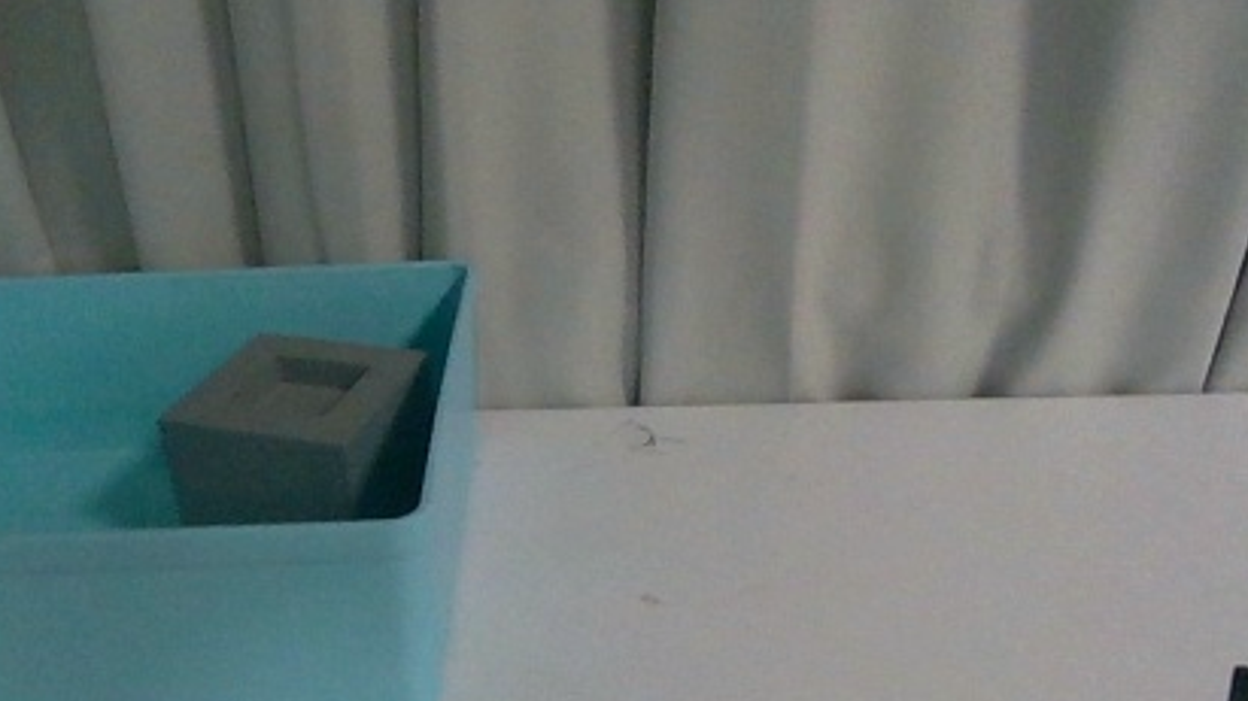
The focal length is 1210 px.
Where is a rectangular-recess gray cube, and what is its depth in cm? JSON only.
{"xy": [277, 441], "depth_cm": 50.0}
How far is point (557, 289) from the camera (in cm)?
65.6
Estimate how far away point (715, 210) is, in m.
0.622
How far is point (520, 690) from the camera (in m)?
0.497
